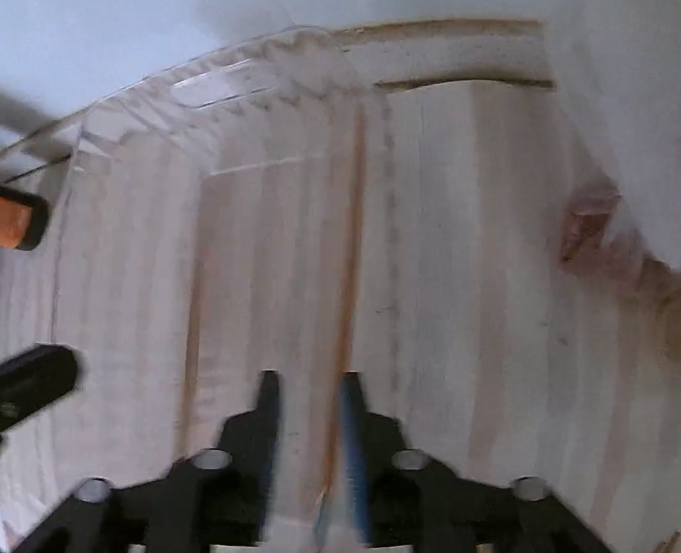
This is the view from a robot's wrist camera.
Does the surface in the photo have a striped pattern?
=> Yes, the surface has a striped pattern.
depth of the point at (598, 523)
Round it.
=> 16 centimetres
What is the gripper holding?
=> Nothing, it looks empty
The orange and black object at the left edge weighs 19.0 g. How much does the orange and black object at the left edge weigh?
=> The orange and black object weighs 19.0 g.
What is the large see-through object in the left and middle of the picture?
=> A clear plastic tray or container
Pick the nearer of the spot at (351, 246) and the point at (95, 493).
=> The point at (95, 493)
